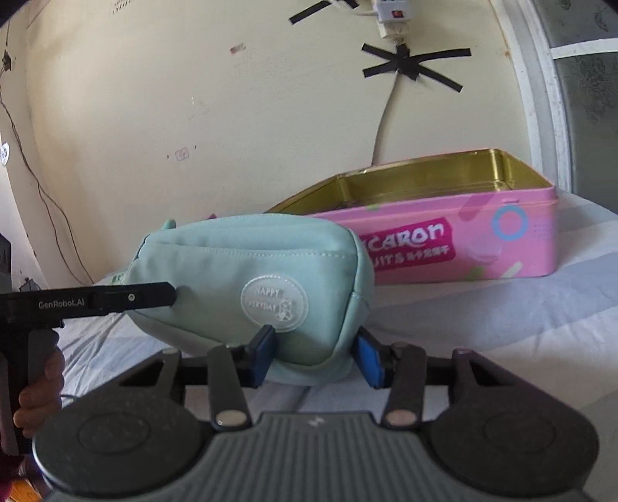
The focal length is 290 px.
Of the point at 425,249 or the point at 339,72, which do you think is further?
the point at 339,72

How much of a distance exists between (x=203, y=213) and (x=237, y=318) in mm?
531

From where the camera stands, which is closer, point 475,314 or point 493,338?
point 493,338

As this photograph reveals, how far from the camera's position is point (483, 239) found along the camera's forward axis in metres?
0.189

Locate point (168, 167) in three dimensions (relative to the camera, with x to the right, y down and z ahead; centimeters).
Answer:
(-33.4, -22.7, 56.4)

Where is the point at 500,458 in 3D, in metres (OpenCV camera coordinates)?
(0.035, 0.037, 0.038)

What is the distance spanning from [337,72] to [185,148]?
13.80 inches

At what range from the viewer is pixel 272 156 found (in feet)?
1.764

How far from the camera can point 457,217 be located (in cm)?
19.0

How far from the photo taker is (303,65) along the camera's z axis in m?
0.445

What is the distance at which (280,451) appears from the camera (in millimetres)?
47

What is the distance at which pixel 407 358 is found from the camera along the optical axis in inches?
3.44

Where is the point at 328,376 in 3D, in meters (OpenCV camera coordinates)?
(0.005, 0.051, 0.130)

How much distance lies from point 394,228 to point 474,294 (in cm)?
8.1

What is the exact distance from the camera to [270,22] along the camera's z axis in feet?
1.321

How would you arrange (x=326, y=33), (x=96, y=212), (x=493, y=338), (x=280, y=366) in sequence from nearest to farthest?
(x=280, y=366)
(x=493, y=338)
(x=326, y=33)
(x=96, y=212)

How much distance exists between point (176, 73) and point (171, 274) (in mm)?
549

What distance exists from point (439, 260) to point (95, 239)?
89.4 centimetres

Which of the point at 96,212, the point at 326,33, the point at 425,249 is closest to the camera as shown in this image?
the point at 425,249

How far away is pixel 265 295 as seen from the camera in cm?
14.5

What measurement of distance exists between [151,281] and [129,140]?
579 millimetres

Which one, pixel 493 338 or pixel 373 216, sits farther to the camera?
pixel 373 216

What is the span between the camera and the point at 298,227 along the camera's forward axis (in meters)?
0.148
